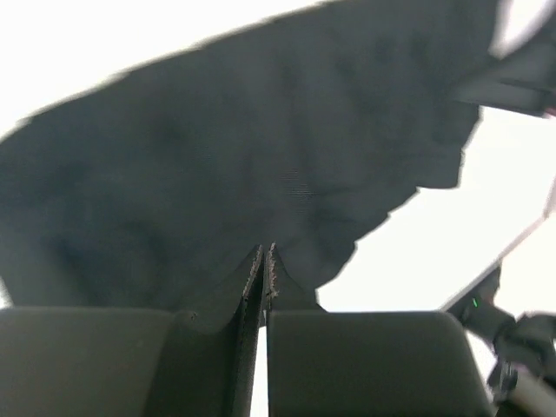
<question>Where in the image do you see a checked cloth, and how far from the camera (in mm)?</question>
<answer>Not in frame.</answer>
